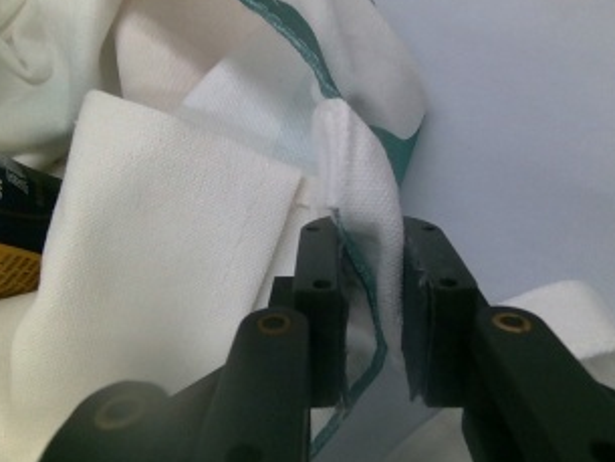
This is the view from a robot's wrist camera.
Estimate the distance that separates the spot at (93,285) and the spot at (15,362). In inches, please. about 1.1 inches
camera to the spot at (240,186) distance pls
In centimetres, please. about 15.2 centimetres
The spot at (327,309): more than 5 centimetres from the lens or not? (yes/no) yes
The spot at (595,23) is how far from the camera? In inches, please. about 7.1 inches
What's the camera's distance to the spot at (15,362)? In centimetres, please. about 12.7 centimetres
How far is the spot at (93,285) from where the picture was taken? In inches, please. about 5.3 inches
